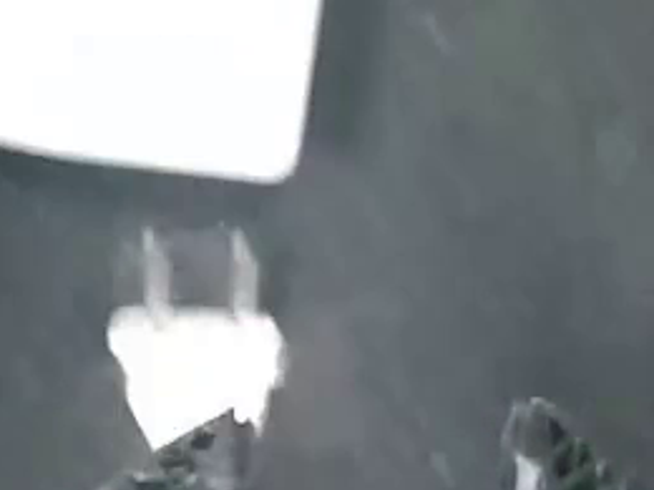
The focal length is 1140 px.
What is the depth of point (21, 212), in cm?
17.1
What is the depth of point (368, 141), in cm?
16.8
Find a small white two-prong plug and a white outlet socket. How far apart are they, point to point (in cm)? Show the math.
Small white two-prong plug: at (197, 358), depth ≈ 17.7 cm
White outlet socket: at (106, 38), depth ≈ 14.7 cm
Difference in the image plane ≈ 4.3 cm
Depth difference = 17.7 − 14.7 = 3.0 cm
Total distance = √(difference in the image plane² + depth difference²) = √(4.3² + 3.0²) = 5.2 cm
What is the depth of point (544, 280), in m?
0.174
